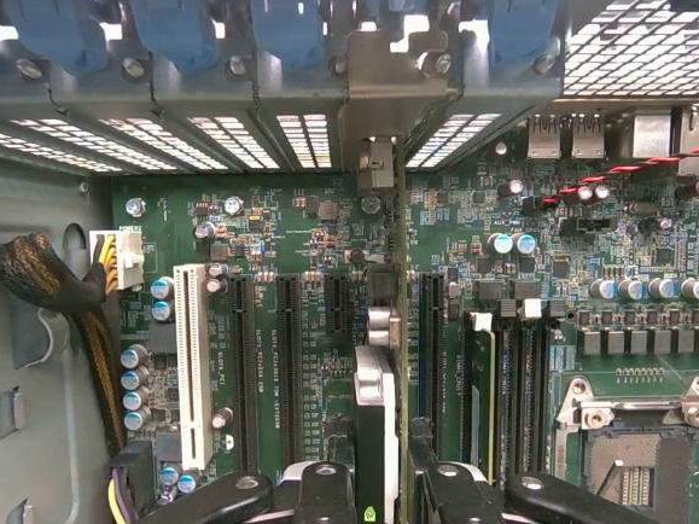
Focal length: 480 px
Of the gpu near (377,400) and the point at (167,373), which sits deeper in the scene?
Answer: The point at (167,373).
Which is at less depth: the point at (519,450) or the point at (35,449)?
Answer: The point at (35,449).
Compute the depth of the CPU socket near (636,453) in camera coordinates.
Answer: Approximately 20.9 centimetres.
